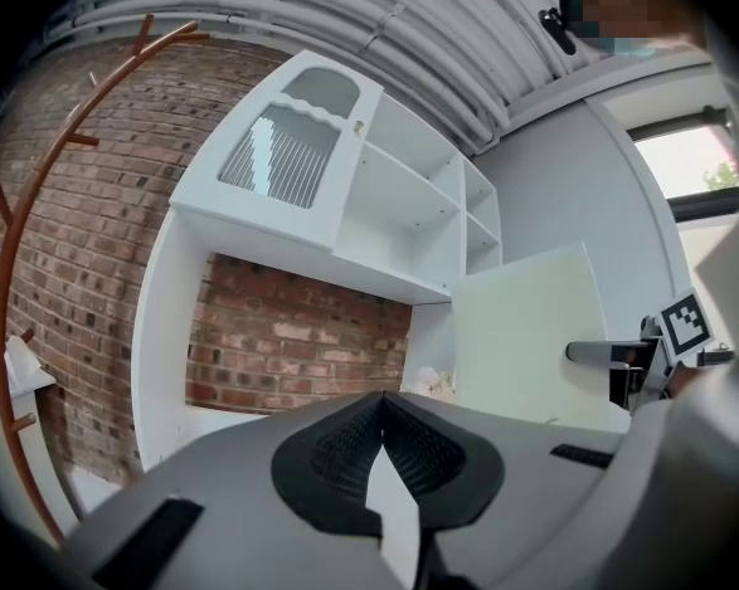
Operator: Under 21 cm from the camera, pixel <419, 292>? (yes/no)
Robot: No.
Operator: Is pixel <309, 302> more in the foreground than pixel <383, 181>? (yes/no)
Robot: No.
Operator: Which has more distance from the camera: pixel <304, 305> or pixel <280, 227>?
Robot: pixel <304, 305>
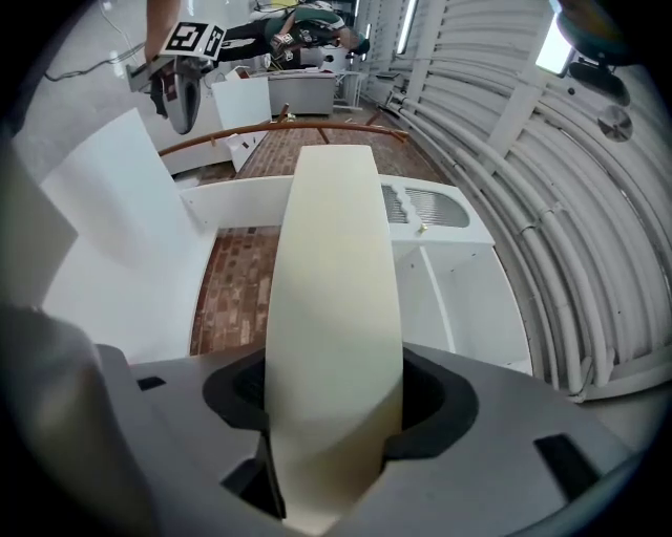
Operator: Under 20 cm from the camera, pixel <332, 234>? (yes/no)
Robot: Yes.
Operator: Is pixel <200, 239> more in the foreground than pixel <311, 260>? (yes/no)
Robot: No.
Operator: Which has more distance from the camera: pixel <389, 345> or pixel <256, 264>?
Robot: pixel <256, 264>
